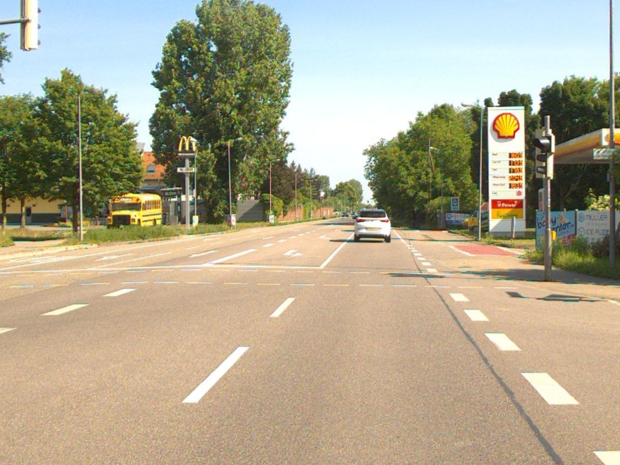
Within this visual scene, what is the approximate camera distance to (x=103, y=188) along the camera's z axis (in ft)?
186

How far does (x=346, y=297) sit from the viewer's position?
1641cm

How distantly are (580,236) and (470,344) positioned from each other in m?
19.8

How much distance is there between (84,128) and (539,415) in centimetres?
5207

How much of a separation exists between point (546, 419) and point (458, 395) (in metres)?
0.95

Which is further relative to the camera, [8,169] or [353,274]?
[8,169]

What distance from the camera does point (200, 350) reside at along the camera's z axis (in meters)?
10.2

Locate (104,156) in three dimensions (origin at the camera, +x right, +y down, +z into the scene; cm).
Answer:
(-1233, -441, 5607)

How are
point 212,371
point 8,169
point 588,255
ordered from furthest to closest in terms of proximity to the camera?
point 8,169, point 588,255, point 212,371

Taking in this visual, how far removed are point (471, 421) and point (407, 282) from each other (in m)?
13.1

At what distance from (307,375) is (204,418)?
1.80 meters

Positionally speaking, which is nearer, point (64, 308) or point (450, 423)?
point (450, 423)

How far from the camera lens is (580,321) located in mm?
12834

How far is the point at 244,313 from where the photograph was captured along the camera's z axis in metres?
13.8

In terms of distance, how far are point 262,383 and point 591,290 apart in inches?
459

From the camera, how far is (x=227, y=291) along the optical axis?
57.3ft

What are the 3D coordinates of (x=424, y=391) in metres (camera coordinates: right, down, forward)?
(0.99, 1.30, 7.86)

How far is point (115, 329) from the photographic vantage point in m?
11.9

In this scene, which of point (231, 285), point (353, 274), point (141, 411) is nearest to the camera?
point (141, 411)

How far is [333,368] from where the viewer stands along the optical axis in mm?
8988

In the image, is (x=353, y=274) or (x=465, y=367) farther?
(x=353, y=274)

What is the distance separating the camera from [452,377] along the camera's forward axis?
8441 millimetres

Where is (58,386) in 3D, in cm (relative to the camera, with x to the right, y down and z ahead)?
(-219, 128, 821)
